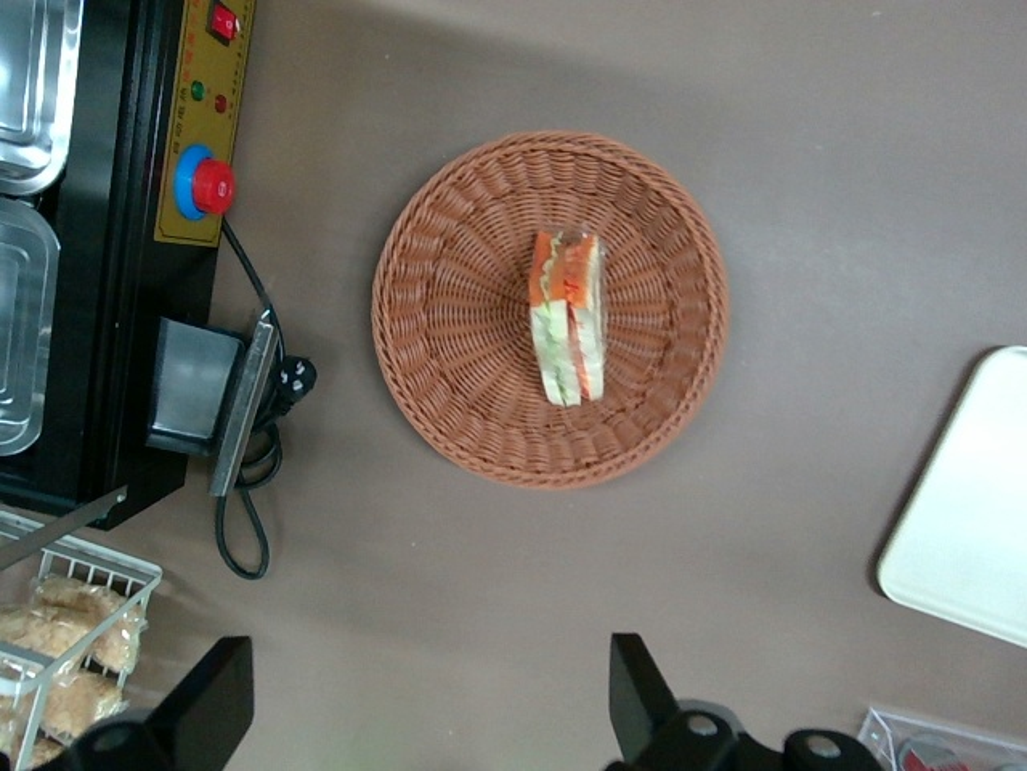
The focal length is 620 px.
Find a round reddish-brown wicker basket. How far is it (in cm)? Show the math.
Pixel: (434, 322)
Edges: (371, 310), (727, 310)
Apparent size = 727 - 371 = 356 px
Actual size: about 29.2 cm
Depth = focal length * actual size / apparent size = 620 * 29.2 / 356 = 50.9 cm
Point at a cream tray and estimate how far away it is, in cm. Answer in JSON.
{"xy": [971, 498], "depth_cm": 58.4}
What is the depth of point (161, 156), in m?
0.432
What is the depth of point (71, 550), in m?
0.591
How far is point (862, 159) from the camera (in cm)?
53.6
